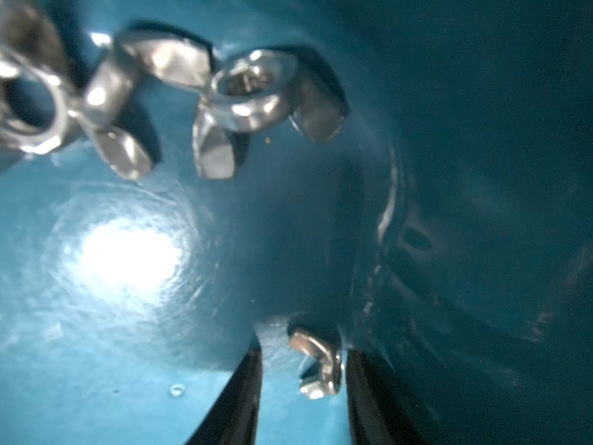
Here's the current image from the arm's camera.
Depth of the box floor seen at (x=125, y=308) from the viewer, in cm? 7.8
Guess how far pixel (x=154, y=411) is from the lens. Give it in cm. 9.5
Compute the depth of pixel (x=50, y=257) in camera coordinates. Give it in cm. 6.8
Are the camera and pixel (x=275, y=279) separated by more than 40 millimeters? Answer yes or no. Yes
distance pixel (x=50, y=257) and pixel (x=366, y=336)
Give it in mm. 97
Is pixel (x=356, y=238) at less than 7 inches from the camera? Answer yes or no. Yes
